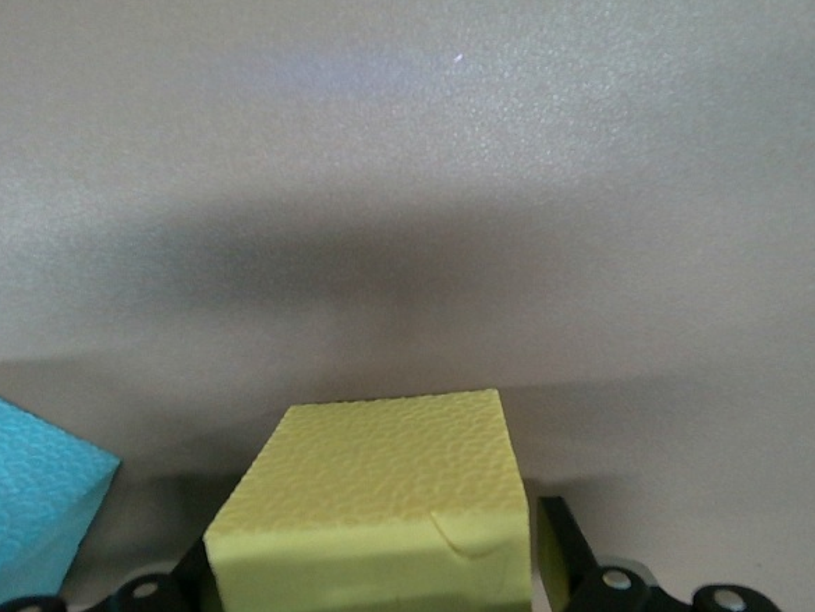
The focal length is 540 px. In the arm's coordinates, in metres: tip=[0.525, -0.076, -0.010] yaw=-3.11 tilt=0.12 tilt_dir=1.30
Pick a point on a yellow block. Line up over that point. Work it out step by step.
Yellow block: at (376, 537)
Spot straight below the gripper: (398, 510)
Offset right in the picture ≈ 0.003 m
Offset up in the picture ≈ 0.035 m, ignoring height (the point only appears below the landing spot because of the viewpoint)
Picture right, in the arm's axes = (cos(yaw), sin(yaw)) = (cos(-3.11), sin(-3.11)) = (-1.000, -0.032)
Picture up, in the arm's axes = (-sin(yaw), cos(yaw)) = (0.032, -1.000)
Move = offset right * picture right + offset up * picture up = 0.003 * (-1.000, -0.032) + 0.035 * (0.032, -1.000) = (-0.002, -0.035) m
Target = tip + move = (0.525, -0.076) + (-0.002, -0.035) = (0.523, -0.111) m
Distance to move = sqrt((-0.002)^2 + (-0.035)^2) = 0.035 m
Lined up before moving (within 0.02 m)? 0.035 >= 0.02, so no
